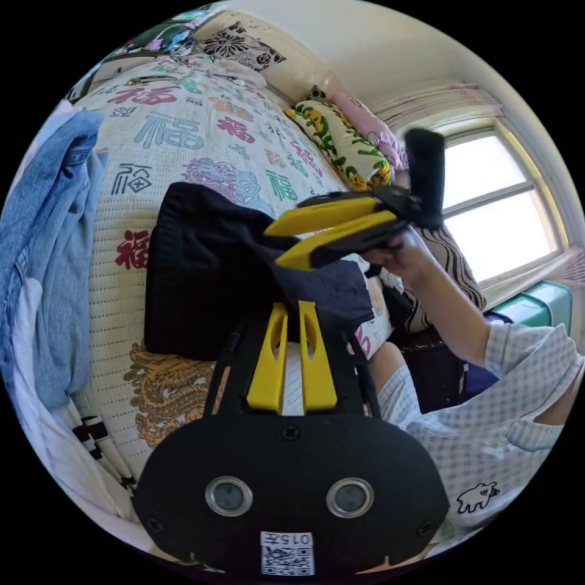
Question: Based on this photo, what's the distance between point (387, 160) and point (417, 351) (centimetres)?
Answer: 119.7cm

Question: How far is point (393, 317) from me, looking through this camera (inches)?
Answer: 30.0in

